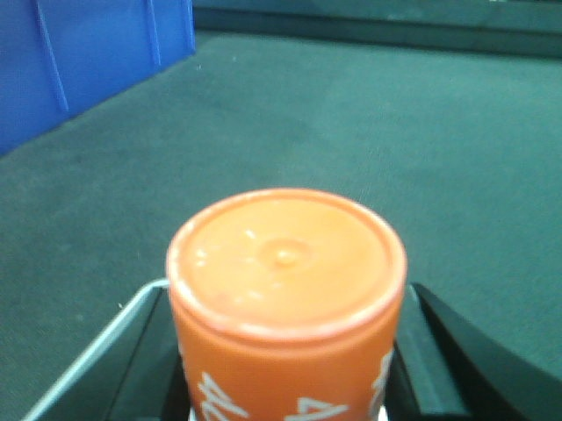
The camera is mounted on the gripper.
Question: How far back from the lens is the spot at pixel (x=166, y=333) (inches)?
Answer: About 3.3 inches

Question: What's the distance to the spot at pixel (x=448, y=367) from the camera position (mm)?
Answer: About 78 millimeters

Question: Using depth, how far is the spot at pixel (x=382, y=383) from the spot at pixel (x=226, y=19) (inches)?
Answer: About 34.3 inches

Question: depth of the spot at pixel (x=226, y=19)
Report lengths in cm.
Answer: About 85.3 centimeters

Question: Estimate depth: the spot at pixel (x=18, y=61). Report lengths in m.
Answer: About 0.428 meters

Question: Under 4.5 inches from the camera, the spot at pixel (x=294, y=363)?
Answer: Yes

